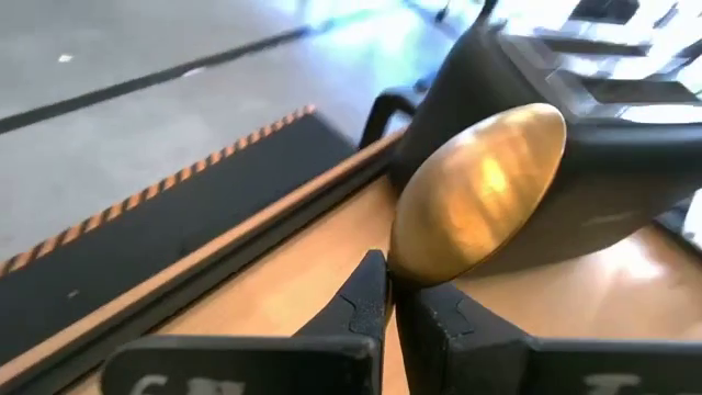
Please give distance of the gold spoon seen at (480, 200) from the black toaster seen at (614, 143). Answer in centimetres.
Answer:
17.9
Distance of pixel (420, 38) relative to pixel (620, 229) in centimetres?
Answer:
226.0
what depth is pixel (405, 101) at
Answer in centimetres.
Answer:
40.2
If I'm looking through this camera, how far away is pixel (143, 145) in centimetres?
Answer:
132.1
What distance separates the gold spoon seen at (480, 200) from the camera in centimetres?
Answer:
7.1
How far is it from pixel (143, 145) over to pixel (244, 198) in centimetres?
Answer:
43.4
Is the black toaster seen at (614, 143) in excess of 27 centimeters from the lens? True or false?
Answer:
False.
